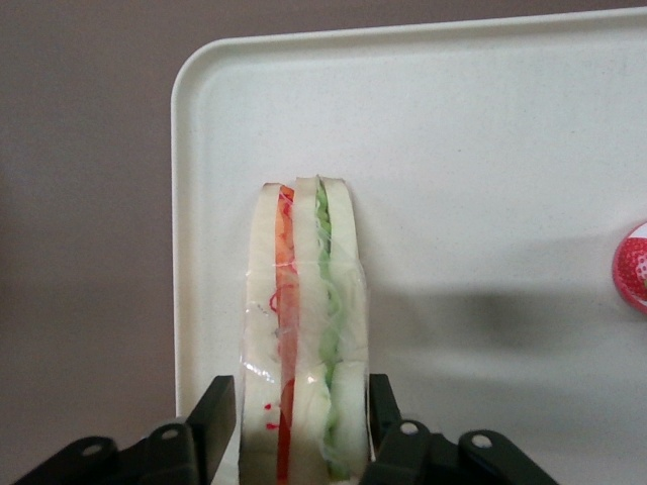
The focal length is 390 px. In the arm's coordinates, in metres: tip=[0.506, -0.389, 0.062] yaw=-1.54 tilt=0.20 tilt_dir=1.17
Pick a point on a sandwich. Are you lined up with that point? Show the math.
Sandwich: pixel (304, 333)
Going straight down, the gripper lands at: (297, 373)
Offset right in the image ≈ 0.009 m
Offset up in the image ≈ 0.024 m
Image right, in the arm's axes = (cos(yaw), sin(yaw)) = (cos(-1.54), sin(-1.54)) = (0.031, -1.000)
Image up, in the arm's axes = (-sin(yaw), cos(yaw)) = (1.000, 0.031)
Move = offset right × image right + offset up × image up = 0.009 × (0.031, -1.000) + 0.024 × (1.000, 0.031) = (0.024, -0.008) m
Goal = tip + move = (0.506, -0.389) + (0.024, -0.008) = (0.530, -0.397) m
Length of the move = √(0.024² + (-0.008)²) = 0.025 m
Lined up (within 0.02 m)? 0.025 ≥ 0.02, so no
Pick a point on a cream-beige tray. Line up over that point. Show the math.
Cream-beige tray: pixel (484, 151)
Going straight down, the gripper lands at: (297, 373)
Offset right in the image ≈ 0.085 m
Offset up in the image ≈ 0.097 m
Image right, in the arm's axes = (cos(yaw), sin(yaw)) = (cos(-1.54), sin(-1.54)) = (0.031, -1.000)
Image up, in the arm's axes = (-sin(yaw), cos(yaw)) = (1.000, 0.031)
Move = offset right × image right + offset up × image up = 0.085 × (0.031, -1.000) + 0.097 × (1.000, 0.031) = (0.100, -0.082) m
Goal = tip + move = (0.506, -0.389) + (0.100, -0.082) = (0.606, -0.471) m
Length of the move = √(0.100² + (-0.082)²) = 0.129 m
Lined up already (within 0.02 m)? 0.129 ≥ 0.02, so no
